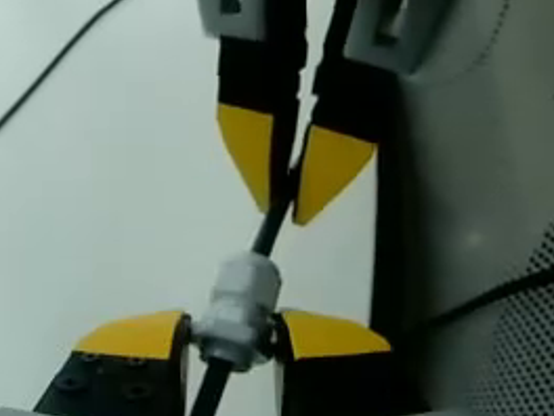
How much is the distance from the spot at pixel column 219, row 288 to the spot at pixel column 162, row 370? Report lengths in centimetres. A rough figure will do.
approx. 4 centimetres
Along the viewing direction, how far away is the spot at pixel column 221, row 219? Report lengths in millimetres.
approx. 274 millimetres
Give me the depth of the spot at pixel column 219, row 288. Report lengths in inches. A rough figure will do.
approx. 5 inches
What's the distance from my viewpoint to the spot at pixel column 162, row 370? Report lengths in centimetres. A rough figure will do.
approx. 9 centimetres
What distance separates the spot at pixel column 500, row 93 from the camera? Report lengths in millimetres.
approx. 253 millimetres
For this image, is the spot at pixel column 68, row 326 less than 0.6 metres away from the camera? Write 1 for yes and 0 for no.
1
